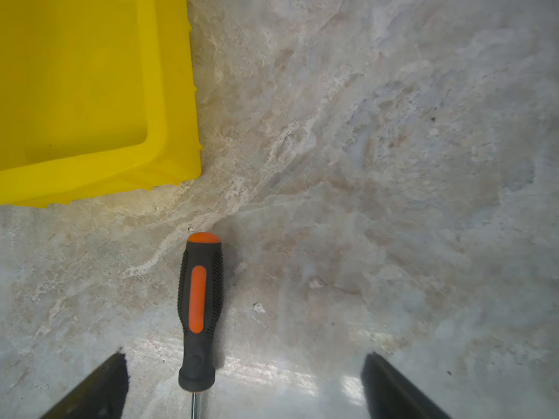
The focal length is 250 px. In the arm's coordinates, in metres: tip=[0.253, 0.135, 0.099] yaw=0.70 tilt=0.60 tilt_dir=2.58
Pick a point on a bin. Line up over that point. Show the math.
Bin: pixel (169, 116)
Spot straight below the gripper: (272, 310)
Gap right in the picture ≈ -0.043 m
Gap up in the picture ≈ 0.104 m
Picture right, in the arm's axes = (cos(yaw), sin(yaw)) = (cos(0.70), sin(0.70)) = (0.765, 0.644)
Picture up, in the arm's axes = (-sin(yaw), cos(yaw)) = (-0.644, 0.765)
Move = gap right × picture right + gap up × picture up = -0.043 × (0.765, 0.644) + 0.104 × (-0.644, 0.765) = (-0.100, 0.052) m
Target = tip + move = (0.253, 0.135) + (-0.100, 0.052) = (0.153, 0.187) m
Length of the move = √((-0.100)² + 0.052²) = 0.113 m
Lined up before the move (within 0.02 m)? 0.113 ≥ 0.02, so no
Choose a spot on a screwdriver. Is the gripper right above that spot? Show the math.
Screwdriver: pixel (198, 303)
Spot straight below the gripper: (272, 310)
Gap right in the picture ≈ -0.044 m
Gap up in the picture ≈ 0.008 m
Picture right, in the arm's axes = (cos(yaw), sin(yaw)) = (cos(0.70), sin(0.70)) = (0.765, 0.644)
Picture up, in the arm's axes = (-sin(yaw), cos(yaw)) = (-0.644, 0.765)
Move = gap right × picture right + gap up × picture up = -0.044 × (0.765, 0.644) + 0.008 × (-0.644, 0.765) = (-0.039, -0.022) m
Target = tip + move = (0.253, 0.135) + (-0.039, -0.022) = (0.214, 0.113) m
Length of the move = √((-0.039)² + (-0.022)²) = 0.045 m
Lined up (within 0.02 m)? 0.045 ≥ 0.02, so no
